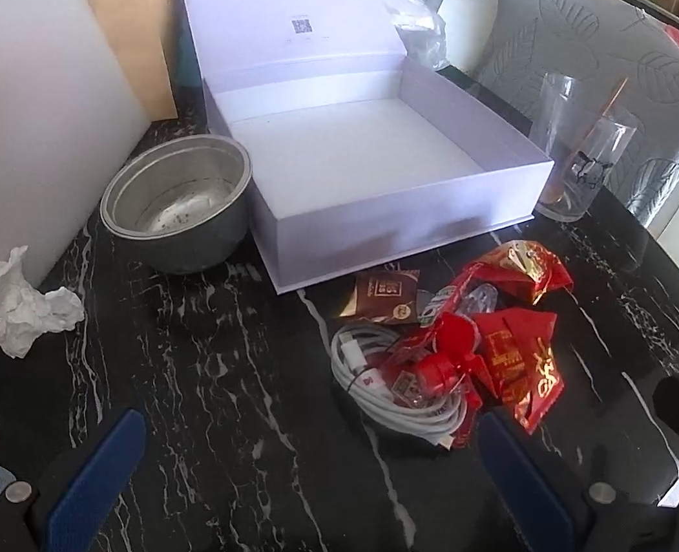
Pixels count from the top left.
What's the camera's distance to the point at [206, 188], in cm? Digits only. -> 27.3
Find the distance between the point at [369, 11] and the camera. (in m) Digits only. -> 0.379
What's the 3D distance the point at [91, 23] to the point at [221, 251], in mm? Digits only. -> 275
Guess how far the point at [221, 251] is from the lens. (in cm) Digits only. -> 22.9
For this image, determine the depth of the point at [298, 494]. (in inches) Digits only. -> 6.5
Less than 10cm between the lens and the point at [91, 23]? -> no
